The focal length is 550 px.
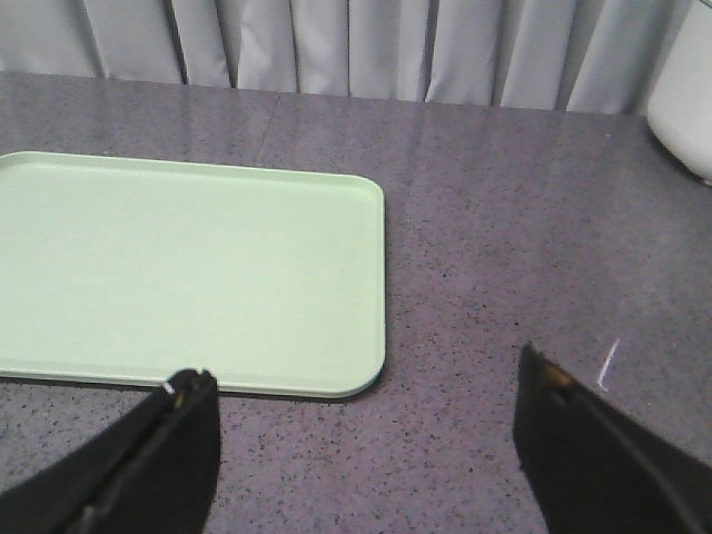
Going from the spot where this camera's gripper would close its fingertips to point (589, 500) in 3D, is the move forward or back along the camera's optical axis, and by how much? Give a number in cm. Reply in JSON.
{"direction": "back", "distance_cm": 3.3}

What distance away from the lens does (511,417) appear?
0.340 meters

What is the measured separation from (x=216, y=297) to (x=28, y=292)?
0.440 ft

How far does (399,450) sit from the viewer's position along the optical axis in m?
0.319

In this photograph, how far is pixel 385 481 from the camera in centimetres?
30.4

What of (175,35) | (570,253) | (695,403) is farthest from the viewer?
(175,35)

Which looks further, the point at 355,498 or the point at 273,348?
the point at 273,348

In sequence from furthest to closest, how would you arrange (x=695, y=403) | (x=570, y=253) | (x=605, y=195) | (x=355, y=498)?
1. (x=605, y=195)
2. (x=570, y=253)
3. (x=695, y=403)
4. (x=355, y=498)

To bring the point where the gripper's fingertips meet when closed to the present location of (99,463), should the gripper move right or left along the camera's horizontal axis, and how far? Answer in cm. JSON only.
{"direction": "left", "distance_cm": 3.9}

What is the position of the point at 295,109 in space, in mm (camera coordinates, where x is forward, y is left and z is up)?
(677, 71, 178)

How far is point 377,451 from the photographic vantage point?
1.042 feet

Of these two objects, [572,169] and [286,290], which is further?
[572,169]

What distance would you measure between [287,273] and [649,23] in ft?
1.763

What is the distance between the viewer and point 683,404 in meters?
0.356

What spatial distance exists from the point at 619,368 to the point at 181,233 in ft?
1.152

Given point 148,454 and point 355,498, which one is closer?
point 148,454

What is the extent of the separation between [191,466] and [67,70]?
763mm

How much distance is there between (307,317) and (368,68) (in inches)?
16.34

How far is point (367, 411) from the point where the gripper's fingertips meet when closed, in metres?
0.231

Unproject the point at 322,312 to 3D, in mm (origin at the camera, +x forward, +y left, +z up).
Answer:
(401, 22, -43)

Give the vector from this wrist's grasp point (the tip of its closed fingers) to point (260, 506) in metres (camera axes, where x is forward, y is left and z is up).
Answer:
(0.173, 0.051, -0.100)

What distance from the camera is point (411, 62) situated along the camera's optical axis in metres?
0.687

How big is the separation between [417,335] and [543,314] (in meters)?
0.101

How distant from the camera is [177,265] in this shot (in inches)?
17.02

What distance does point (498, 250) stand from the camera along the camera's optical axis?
1.555ft

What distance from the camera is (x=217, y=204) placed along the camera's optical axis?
0.502m

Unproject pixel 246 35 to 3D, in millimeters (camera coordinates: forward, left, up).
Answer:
(685, 132, 272)
